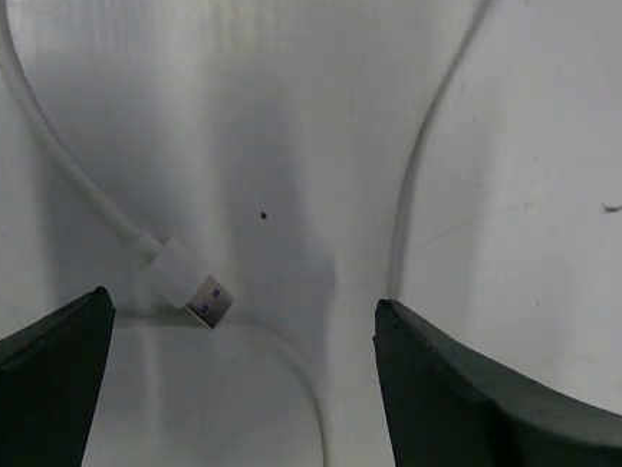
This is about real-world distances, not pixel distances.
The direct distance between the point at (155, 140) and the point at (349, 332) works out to 9 cm.
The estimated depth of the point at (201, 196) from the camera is 16 cm.
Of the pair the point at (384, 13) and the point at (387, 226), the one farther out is the point at (387, 226).
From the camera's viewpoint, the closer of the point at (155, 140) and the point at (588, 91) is the point at (155, 140).
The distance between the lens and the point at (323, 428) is 20 cm.
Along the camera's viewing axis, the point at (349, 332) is 19 cm out.
